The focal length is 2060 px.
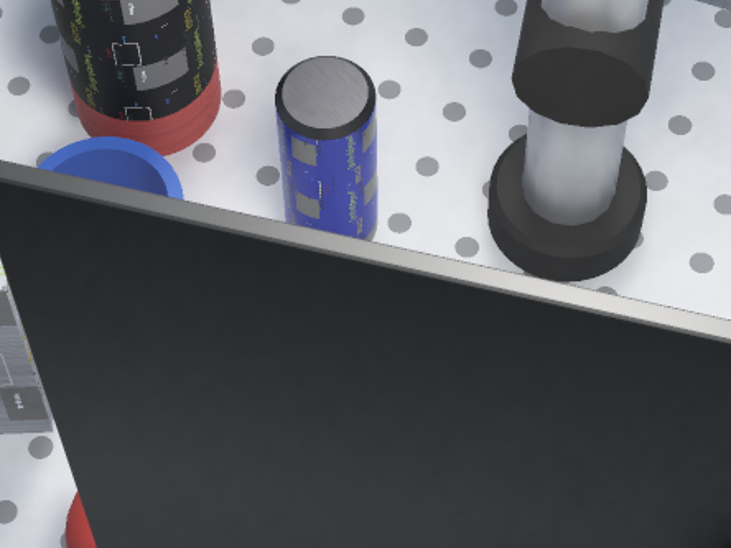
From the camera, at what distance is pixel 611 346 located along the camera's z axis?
25.67 inches

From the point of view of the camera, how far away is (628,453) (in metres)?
0.714

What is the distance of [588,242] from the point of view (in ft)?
3.757

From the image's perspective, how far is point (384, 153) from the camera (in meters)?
1.217

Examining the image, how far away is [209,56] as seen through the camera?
1.182 m

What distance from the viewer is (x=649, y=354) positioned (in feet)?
2.133

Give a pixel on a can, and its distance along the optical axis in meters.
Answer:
(328, 147), 1.074 meters

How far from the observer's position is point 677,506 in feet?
2.428
